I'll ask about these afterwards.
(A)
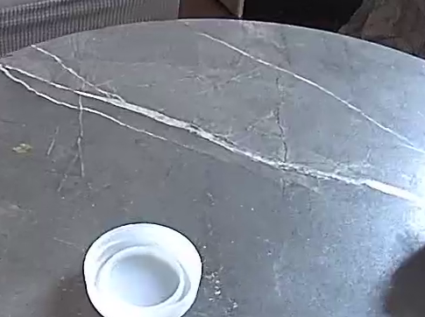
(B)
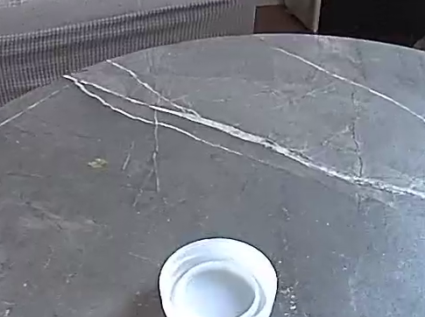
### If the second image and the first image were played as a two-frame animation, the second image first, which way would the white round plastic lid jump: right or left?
Left

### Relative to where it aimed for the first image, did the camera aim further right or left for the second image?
Left

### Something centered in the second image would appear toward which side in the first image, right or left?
Left

